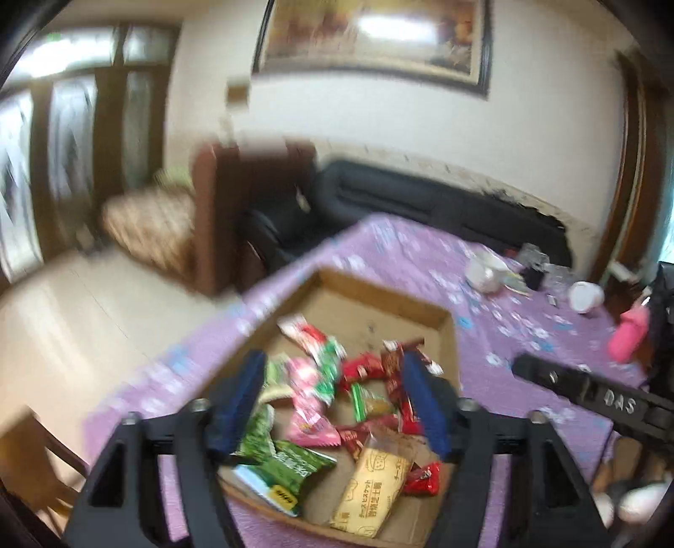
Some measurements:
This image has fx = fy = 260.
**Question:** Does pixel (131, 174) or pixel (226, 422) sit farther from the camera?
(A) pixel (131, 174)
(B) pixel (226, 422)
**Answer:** A

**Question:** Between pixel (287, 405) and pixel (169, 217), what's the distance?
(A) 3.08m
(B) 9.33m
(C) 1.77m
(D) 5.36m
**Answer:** C

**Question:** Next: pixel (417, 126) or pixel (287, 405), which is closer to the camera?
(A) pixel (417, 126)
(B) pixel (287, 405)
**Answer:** B

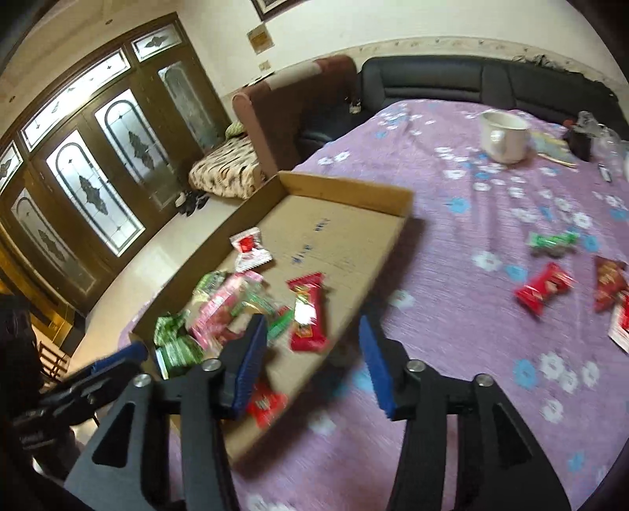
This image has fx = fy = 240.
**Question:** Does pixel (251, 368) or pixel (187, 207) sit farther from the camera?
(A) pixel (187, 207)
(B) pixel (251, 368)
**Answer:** A

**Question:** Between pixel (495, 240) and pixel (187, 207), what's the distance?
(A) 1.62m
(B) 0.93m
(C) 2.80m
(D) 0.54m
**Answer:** C

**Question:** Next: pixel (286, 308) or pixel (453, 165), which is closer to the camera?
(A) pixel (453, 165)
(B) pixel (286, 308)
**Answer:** B

